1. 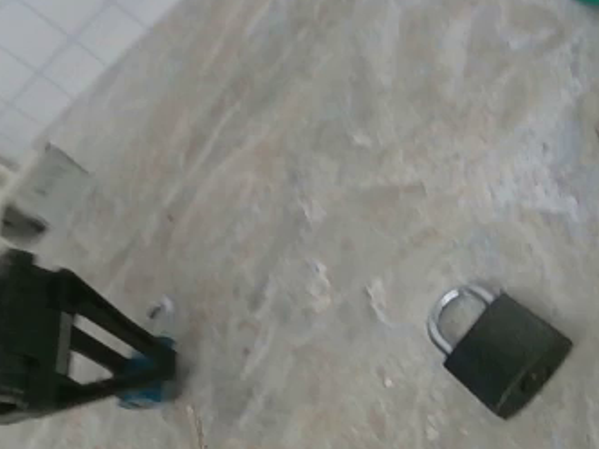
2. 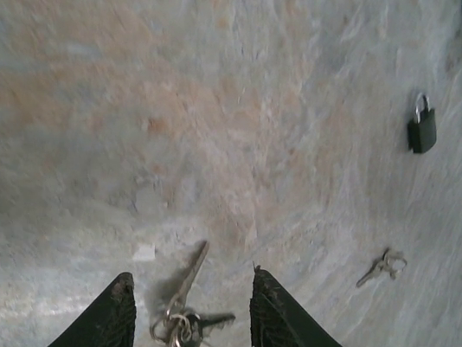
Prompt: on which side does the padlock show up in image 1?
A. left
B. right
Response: B. right

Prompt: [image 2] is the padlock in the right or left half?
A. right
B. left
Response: A. right

